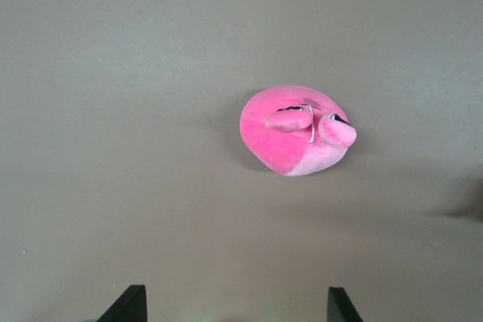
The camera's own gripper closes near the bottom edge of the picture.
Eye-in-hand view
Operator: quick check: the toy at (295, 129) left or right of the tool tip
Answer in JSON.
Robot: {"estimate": "right"}
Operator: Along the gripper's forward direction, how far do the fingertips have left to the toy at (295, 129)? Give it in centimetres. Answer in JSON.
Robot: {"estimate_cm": 26.7}
